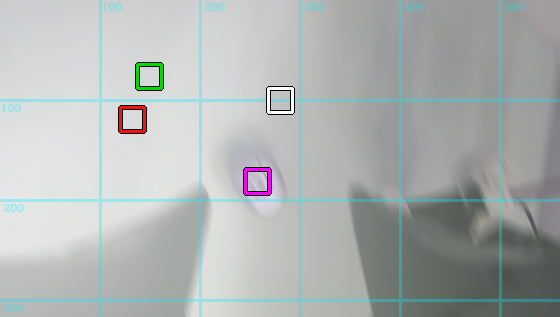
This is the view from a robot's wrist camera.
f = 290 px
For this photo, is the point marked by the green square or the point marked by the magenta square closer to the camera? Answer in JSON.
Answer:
{"result": "point marked by the green square"}
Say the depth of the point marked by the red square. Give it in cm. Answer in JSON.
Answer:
{"result_cm": 23.6}
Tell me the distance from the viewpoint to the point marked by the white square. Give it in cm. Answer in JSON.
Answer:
{"result_cm": 30.6}
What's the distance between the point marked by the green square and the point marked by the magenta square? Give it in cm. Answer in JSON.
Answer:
{"result_cm": 13.4}
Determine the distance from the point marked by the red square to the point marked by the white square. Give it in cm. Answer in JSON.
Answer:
{"result_cm": 14.5}
